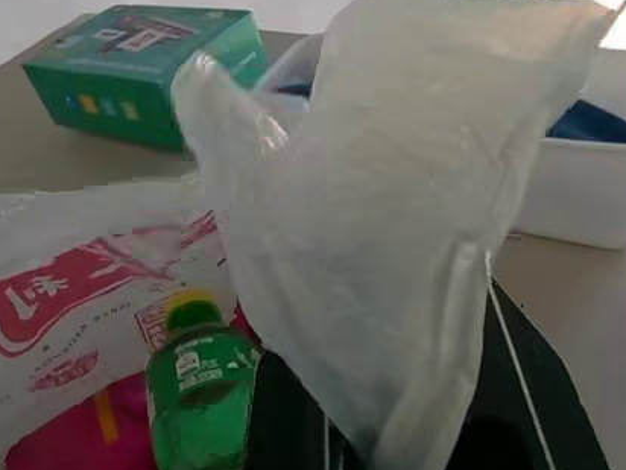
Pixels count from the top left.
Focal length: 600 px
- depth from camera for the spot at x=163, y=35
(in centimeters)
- 52.3 centimeters
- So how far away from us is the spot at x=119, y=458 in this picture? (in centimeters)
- 25.1 centimeters
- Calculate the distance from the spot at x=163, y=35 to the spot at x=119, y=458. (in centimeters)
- 38.6 centimeters
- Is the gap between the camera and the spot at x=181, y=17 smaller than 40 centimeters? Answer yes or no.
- no
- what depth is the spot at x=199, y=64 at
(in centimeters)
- 9.1 centimeters
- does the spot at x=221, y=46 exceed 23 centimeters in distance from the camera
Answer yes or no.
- yes
